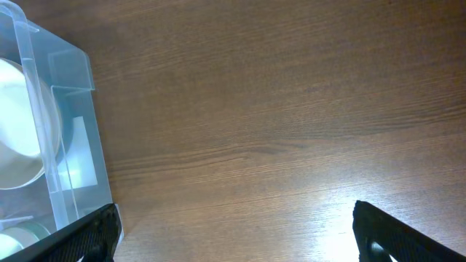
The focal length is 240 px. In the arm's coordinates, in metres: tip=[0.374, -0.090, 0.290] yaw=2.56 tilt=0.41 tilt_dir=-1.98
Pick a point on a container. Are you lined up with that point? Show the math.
Container: pixel (65, 193)
Spot straight below the gripper: (245, 146)
Gap right in the picture ≈ -0.224 m
Gap up in the picture ≈ -0.051 m
Picture right, in the arm's axes = (cos(yaw), sin(yaw)) = (cos(2.56), sin(2.56)) = (-0.836, 0.549)
Picture up, in the arm's axes = (-sin(yaw), cos(yaw)) = (-0.549, -0.836)
Move = gap right × picture right + gap up × picture up = -0.224 × (-0.836, 0.549) + (-0.051) × (-0.549, -0.836) = (0.215, -0.080) m
Target = tip + move = (0.374, -0.090) + (0.215, -0.080) = (0.589, -0.170) m
Length of the move = √(0.215² + (-0.080)²) = 0.229 m
Lined up (within 0.02 m)? 0.229 ≥ 0.02, so no
